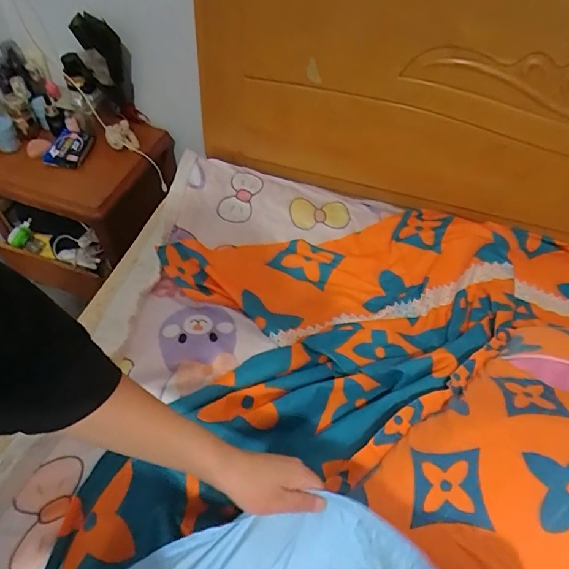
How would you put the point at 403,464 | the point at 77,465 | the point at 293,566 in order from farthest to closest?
the point at 77,465 → the point at 403,464 → the point at 293,566

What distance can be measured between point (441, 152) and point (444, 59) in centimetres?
25.2

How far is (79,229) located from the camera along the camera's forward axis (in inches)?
50.43

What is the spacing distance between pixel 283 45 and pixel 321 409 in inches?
28.20

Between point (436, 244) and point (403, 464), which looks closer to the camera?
point (403, 464)

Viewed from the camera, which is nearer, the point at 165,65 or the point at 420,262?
the point at 420,262

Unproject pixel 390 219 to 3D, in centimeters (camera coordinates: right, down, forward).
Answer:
(26.4, -16.2, 110.0)

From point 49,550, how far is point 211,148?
953 mm

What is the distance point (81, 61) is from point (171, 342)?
2.753 feet

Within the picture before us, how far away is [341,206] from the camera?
1123mm

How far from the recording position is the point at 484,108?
0.898m

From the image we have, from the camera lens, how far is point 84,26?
1131 millimetres

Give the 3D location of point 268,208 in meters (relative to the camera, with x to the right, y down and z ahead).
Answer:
(-0.039, -0.192, 1.115)

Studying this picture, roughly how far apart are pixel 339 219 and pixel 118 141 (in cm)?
66.6

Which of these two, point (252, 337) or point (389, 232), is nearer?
point (252, 337)

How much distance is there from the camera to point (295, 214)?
110.1 cm

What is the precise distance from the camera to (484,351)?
2.673 feet

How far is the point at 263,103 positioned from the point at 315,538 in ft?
3.053

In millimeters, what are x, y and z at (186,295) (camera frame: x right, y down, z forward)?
(-201, 23, 911)

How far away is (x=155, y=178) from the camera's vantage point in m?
1.249

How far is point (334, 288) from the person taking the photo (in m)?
0.972

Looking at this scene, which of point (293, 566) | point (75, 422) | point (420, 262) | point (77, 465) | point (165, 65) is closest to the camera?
point (75, 422)

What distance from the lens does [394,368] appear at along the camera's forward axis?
2.507ft
